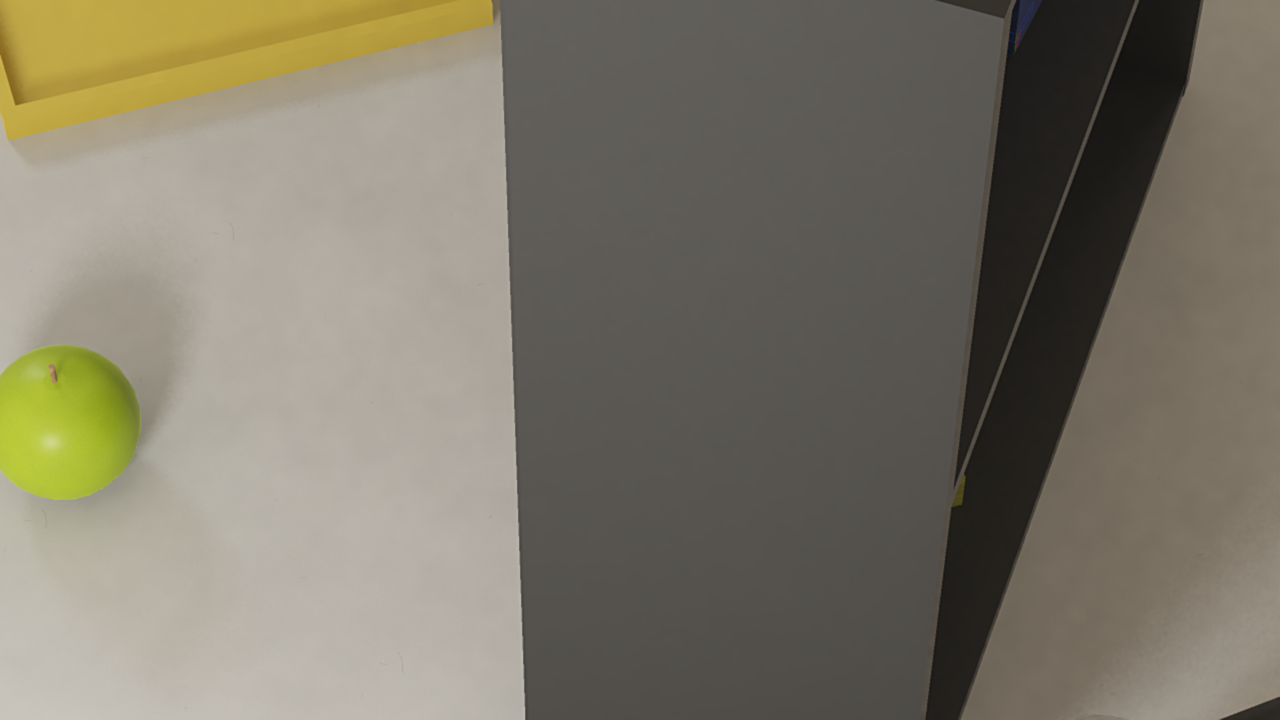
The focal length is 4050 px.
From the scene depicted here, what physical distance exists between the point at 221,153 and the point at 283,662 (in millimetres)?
268

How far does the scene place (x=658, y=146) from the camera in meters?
1.26

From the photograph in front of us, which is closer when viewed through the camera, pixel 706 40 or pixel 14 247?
pixel 706 40

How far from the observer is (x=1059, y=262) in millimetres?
1760

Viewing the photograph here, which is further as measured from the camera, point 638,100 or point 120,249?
point 120,249

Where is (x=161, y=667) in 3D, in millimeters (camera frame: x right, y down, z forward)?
(-195, 125, 1650)

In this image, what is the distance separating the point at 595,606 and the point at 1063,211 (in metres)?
0.38

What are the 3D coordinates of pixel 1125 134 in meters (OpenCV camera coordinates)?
(0.216, -0.100, 1.802)

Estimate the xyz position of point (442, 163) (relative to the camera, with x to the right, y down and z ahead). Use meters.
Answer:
(-0.088, -0.087, 1.803)

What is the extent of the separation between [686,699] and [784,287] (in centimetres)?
27.5

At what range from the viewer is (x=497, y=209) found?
178.8 centimetres

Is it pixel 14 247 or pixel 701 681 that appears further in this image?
pixel 14 247

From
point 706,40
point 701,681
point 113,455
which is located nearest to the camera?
point 706,40

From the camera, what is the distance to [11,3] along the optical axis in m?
1.85

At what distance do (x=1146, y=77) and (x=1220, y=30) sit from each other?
0.174 ft

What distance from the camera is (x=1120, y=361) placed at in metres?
1.74

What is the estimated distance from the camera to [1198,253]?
5.825ft

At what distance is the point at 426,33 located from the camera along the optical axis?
184.0cm

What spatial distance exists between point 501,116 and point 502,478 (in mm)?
196

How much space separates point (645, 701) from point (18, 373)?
0.31 meters

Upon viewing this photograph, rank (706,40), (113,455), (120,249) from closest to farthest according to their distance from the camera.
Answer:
1. (706,40)
2. (113,455)
3. (120,249)

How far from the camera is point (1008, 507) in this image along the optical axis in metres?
1.69

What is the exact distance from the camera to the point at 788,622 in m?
1.46
